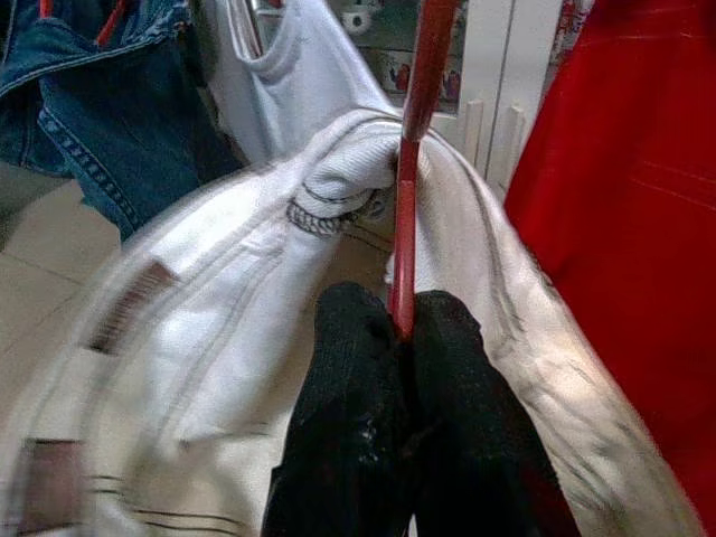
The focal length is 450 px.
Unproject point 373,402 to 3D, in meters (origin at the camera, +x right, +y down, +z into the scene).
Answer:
(0.002, 0.019, 0.062)

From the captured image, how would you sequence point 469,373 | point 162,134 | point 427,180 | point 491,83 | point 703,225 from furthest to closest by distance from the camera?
point 491,83 > point 162,134 > point 703,225 > point 427,180 > point 469,373

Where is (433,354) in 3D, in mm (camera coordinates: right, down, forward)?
(13, 15, 74)

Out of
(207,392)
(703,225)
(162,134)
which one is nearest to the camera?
(207,392)

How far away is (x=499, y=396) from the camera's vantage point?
0.065m

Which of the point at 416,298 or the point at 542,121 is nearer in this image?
the point at 416,298

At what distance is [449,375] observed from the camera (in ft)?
0.224

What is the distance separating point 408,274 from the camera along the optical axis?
9.1 cm

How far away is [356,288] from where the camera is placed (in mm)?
93

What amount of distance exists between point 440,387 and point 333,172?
2.72 inches

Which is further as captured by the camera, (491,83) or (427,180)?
(491,83)

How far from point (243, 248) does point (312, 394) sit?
0.380ft

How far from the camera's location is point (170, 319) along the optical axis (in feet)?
0.611

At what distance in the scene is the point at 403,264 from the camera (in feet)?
0.301

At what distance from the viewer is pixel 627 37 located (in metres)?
0.308

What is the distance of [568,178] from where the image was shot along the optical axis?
401 mm

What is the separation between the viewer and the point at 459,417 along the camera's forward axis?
6.2 cm

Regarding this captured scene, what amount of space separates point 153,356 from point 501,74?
751 millimetres

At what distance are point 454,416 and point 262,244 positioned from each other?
118 millimetres

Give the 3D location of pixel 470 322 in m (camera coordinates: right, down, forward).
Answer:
(0.021, 0.011, 0.084)

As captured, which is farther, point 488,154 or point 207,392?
point 488,154

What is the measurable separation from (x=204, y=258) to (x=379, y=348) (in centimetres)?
12.7
